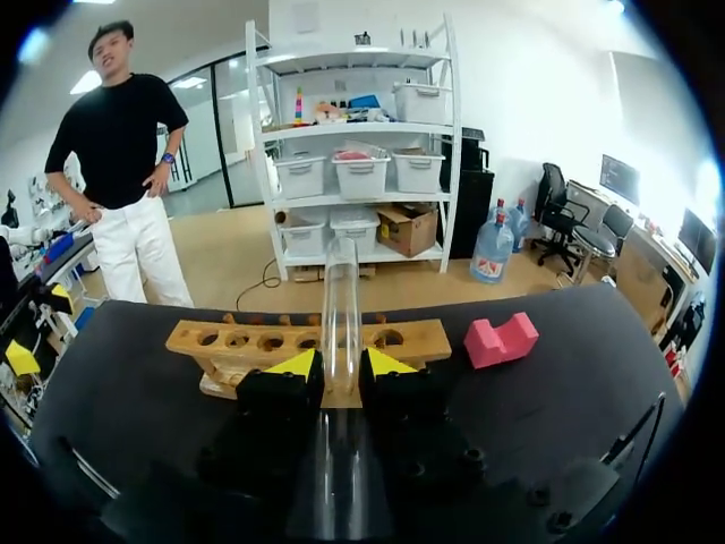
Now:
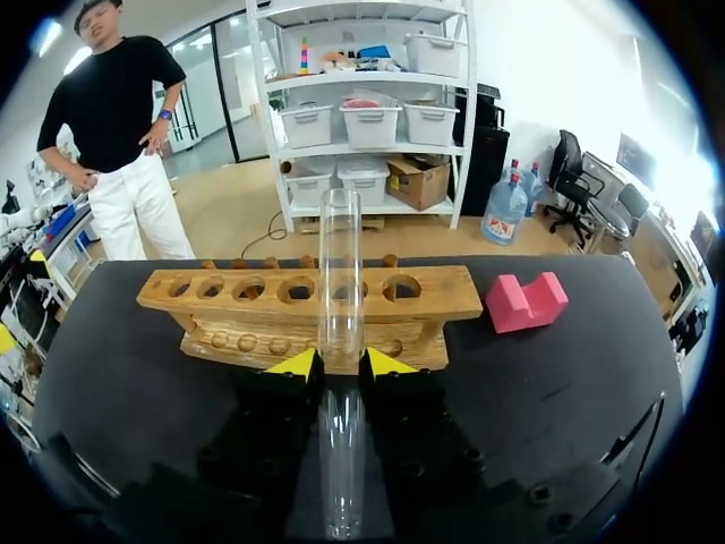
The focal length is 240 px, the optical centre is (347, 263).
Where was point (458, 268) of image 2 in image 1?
[434, 321]
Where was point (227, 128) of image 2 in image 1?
[222, 172]
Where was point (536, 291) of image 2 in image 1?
[507, 331]
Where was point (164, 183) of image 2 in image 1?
[165, 225]
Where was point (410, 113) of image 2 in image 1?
[399, 163]
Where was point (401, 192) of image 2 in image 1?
[391, 240]
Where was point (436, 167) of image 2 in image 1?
[424, 214]
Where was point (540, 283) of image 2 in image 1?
[512, 323]
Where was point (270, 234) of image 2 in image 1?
[264, 281]
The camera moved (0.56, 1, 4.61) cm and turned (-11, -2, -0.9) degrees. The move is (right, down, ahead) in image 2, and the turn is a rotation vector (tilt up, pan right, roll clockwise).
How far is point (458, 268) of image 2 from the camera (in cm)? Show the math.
Same point in image 1: (434, 321)
Lens distortion: too large to triangulate
Depth: about 13.8 cm
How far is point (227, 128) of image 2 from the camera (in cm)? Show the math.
Same point in image 1: (222, 172)
Lens distortion: too large to triangulate
Depth: about 262.1 cm
